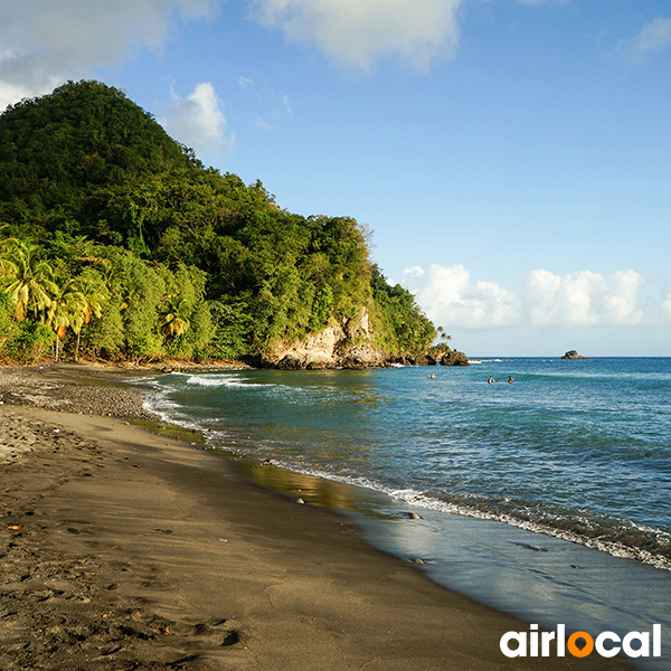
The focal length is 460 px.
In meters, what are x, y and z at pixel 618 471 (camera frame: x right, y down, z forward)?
(6.39, 3.06, 10.41)

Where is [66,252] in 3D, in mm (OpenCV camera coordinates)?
(-31031, -9613, 53281)

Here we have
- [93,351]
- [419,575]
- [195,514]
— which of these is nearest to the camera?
[419,575]

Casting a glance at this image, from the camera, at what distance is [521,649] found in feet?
11.4

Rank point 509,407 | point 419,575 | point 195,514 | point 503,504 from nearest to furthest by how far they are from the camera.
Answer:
point 419,575 < point 195,514 < point 503,504 < point 509,407

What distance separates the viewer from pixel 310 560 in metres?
4.83

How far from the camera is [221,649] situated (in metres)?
2.88

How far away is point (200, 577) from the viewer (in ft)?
13.0

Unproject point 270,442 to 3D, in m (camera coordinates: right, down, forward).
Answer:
(-1.94, 3.17, 13.72)

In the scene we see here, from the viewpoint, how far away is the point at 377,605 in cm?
385

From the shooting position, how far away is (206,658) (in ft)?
9.09

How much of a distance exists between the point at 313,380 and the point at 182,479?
35485 mm

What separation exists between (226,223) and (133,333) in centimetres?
3401

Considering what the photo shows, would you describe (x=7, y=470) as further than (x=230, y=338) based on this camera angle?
No

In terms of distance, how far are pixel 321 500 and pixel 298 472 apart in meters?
2.43

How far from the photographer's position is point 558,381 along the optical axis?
49.6m

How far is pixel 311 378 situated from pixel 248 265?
29425 millimetres

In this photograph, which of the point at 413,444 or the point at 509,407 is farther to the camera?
the point at 509,407

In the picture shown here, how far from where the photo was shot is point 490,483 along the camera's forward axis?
9.33 m

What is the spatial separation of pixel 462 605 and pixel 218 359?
63.3 meters

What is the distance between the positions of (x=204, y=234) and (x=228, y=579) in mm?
74051

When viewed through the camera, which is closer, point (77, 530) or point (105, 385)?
point (77, 530)

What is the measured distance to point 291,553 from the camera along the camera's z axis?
197 inches
